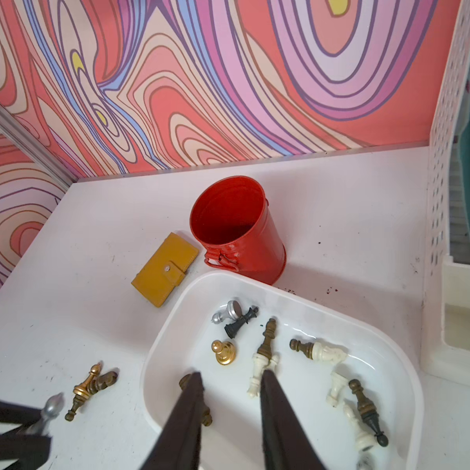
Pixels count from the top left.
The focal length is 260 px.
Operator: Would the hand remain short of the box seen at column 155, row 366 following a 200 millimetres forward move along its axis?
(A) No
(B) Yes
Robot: A
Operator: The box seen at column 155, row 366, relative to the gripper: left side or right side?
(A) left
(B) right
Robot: A
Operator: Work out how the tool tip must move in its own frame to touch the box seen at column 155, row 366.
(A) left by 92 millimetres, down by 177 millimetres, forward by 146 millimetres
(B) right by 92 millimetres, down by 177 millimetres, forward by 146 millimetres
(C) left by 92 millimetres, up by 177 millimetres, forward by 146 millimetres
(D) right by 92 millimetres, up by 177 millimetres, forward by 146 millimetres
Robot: A
